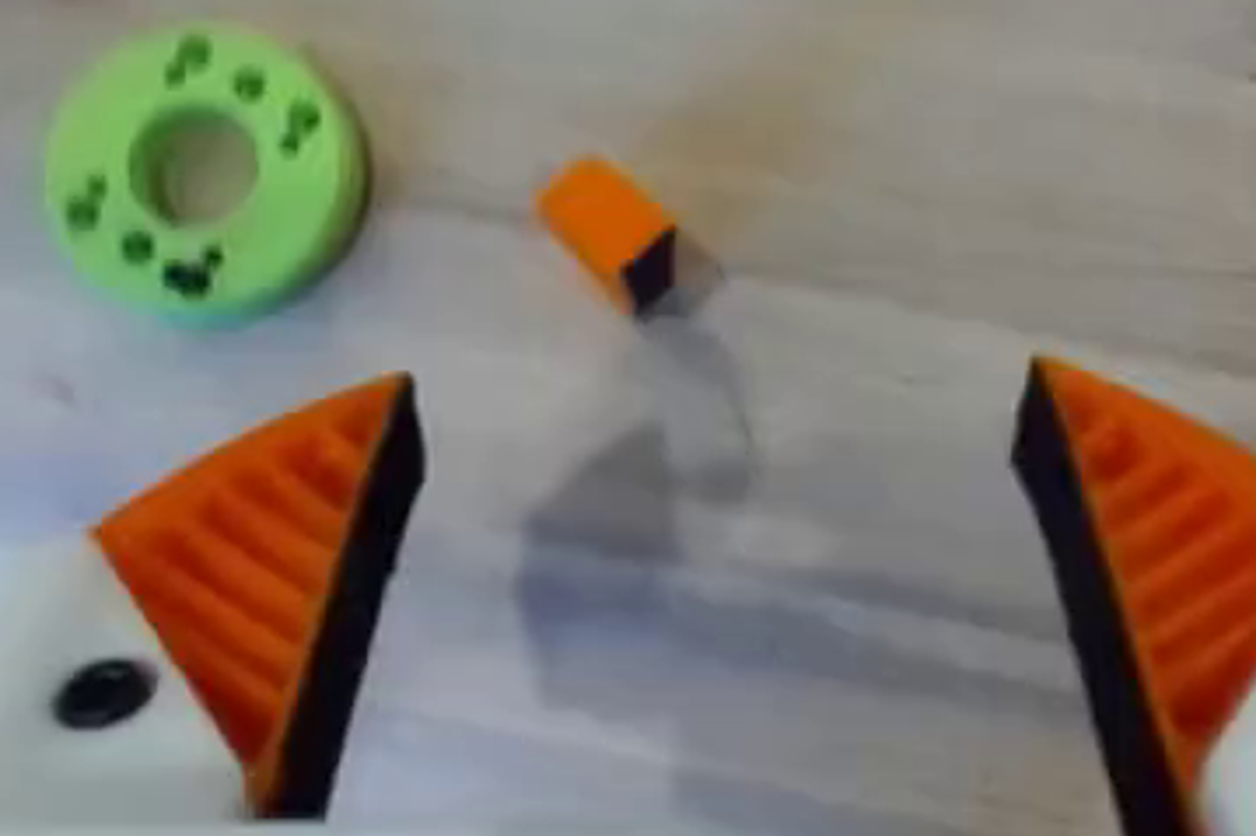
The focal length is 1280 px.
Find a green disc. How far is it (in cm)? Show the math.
Pixel: (204, 271)
Edge pixels: (94, 66), (307, 279)
Size in the image = √((307 − 94)² + (279 − 66)²) = 301 px
Physical size ≈ 8.9 cm
Depth = focal length × physical size / size in the image = 1280 × 8.9 / 301 = 37.8 cm
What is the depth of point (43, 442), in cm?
38.0
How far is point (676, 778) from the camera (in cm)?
37.3
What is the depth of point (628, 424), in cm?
38.2
